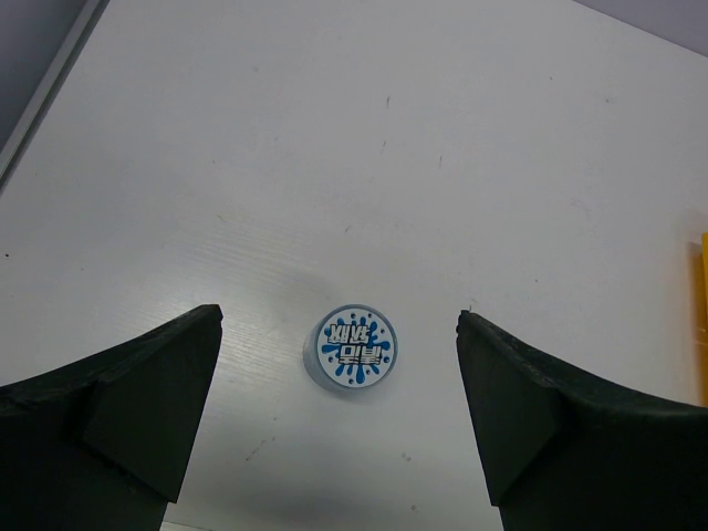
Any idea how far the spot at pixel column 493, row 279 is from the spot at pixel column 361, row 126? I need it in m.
0.209 m

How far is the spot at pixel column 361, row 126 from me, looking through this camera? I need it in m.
About 0.453 m.

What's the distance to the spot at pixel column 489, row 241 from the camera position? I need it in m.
It's about 0.451 m away.

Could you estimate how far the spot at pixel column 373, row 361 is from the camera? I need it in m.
I'd estimate 0.321 m.

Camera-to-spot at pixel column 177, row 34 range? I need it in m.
The depth is 0.434 m.

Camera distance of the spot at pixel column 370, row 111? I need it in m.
Around 0.461 m.

